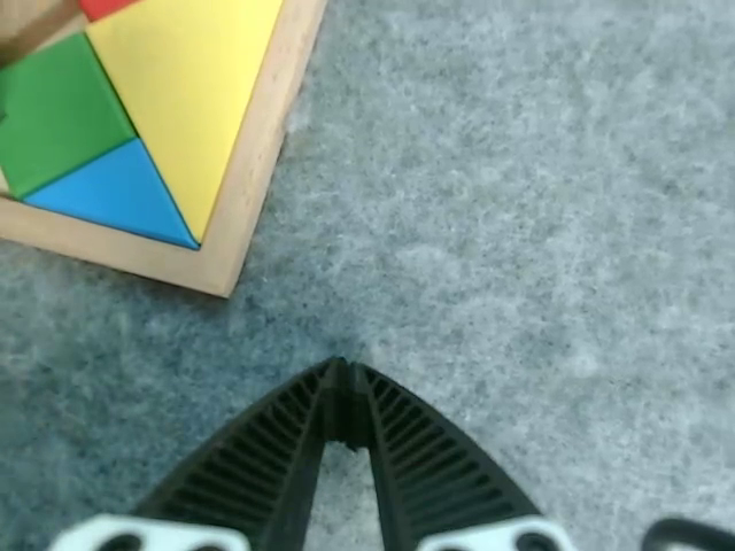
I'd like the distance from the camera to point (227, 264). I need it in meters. 0.129
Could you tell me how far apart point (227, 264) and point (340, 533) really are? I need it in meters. 0.071
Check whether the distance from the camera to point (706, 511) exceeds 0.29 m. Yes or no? No
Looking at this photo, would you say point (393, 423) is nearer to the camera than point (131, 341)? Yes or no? Yes
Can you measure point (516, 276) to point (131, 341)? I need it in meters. 0.100
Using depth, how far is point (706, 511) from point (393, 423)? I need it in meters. 0.086
